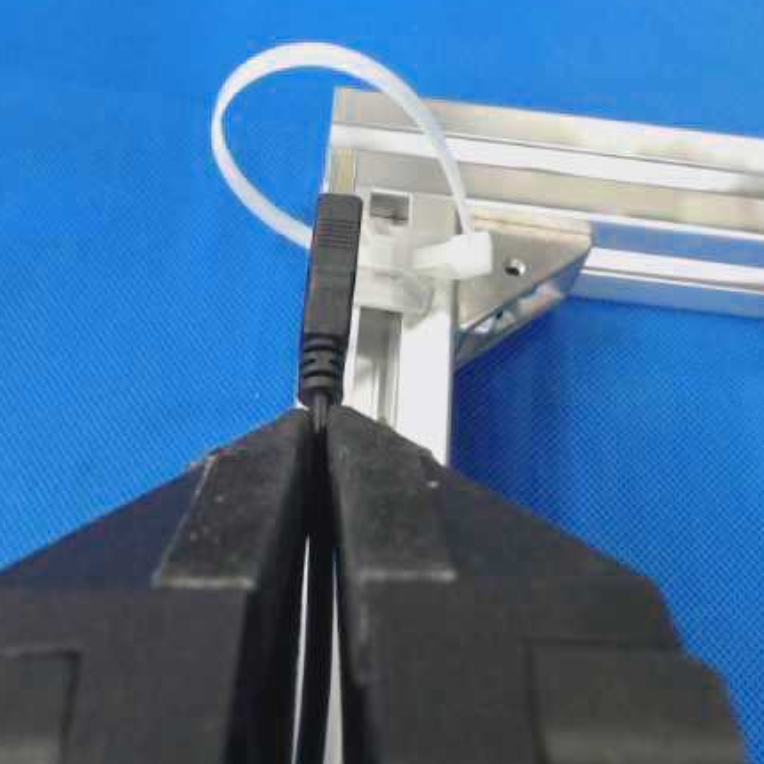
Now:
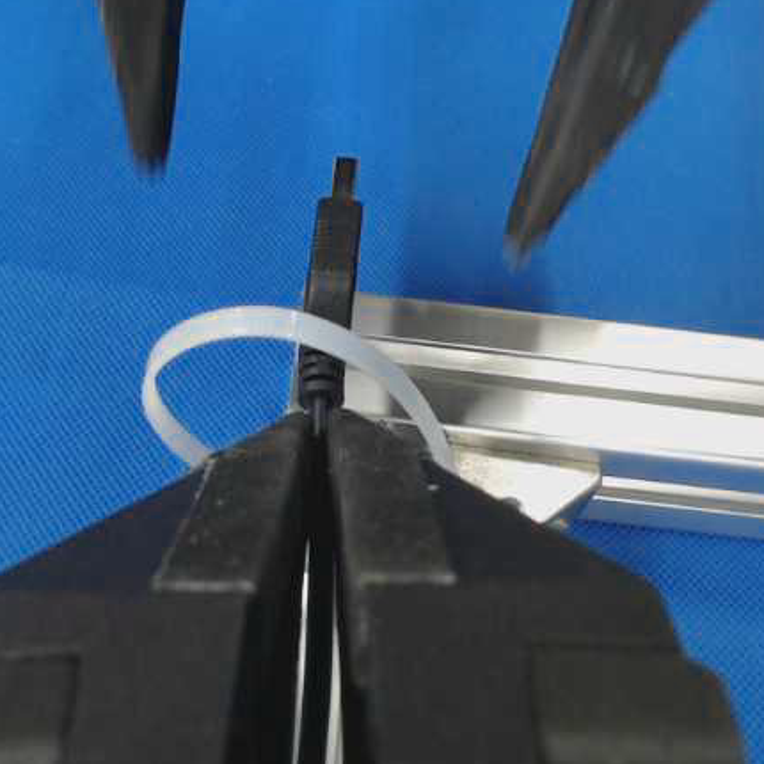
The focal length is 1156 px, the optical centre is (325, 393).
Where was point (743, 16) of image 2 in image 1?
out of view
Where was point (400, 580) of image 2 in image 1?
on the gripper
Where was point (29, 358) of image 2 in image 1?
[97, 162]
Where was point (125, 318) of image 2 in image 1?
[179, 131]
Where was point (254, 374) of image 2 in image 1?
[293, 176]
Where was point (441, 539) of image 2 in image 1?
on the gripper
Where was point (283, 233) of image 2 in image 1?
hidden
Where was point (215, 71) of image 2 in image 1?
out of view
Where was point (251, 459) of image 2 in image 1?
on the gripper
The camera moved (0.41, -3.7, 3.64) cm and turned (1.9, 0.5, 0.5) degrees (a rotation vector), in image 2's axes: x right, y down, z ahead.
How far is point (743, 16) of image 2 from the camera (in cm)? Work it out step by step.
Match in image 1: out of view, so can't triangulate
Estimated depth ≈ 28.6 cm
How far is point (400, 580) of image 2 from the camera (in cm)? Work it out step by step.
Match in image 1: it moves with the camera, so can't triangulate
Estimated depth ≈ 9.0 cm
